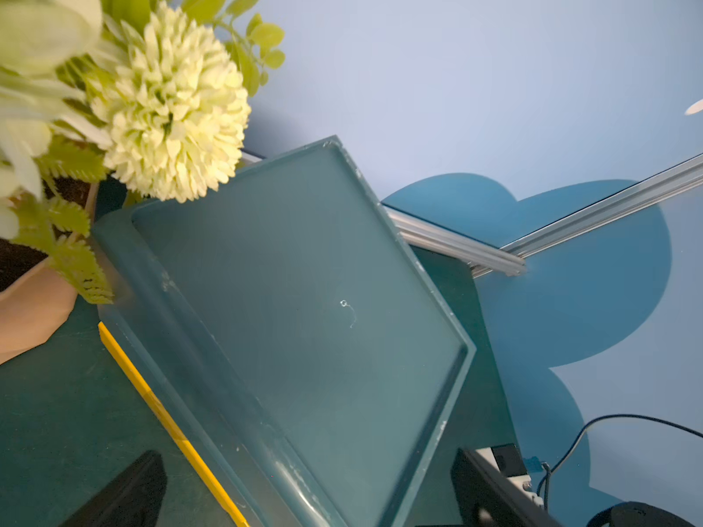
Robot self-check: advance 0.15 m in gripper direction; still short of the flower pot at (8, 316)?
No.
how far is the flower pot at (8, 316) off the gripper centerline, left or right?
6.4 in to the left.
